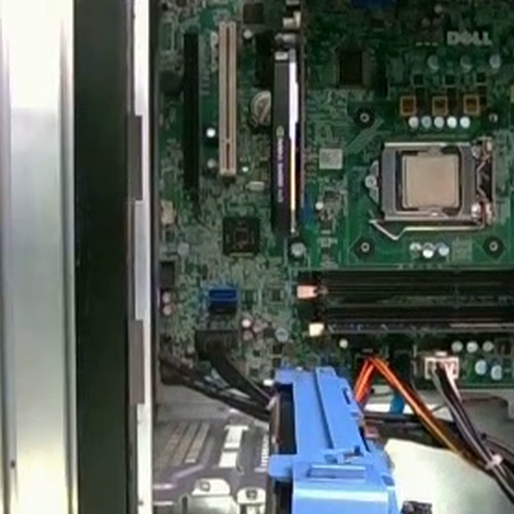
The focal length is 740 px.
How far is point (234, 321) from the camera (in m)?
0.42
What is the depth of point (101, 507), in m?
0.27
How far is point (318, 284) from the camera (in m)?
0.41
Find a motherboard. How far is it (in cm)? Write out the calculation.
Pixel: (368, 162)
Edge pixels: (361, 356), (371, 1)
Apparent size = √((371 - 361)² + (356 - 1)²) = 355 px
Physical size ≈ 20.4 cm
Depth = focal length × physical size / apparent size = 740 × 20.4 / 355 = 42.5 cm
